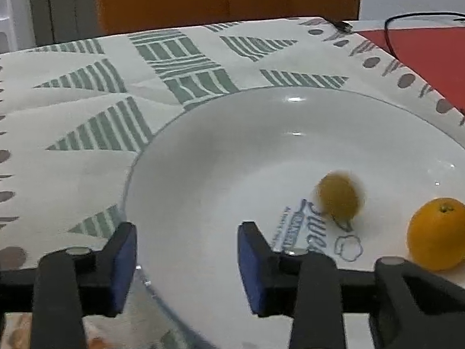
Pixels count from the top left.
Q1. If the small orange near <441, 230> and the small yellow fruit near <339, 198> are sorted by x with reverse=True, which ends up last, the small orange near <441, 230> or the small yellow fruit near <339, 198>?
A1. the small yellow fruit

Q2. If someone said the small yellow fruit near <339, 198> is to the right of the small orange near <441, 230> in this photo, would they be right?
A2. no

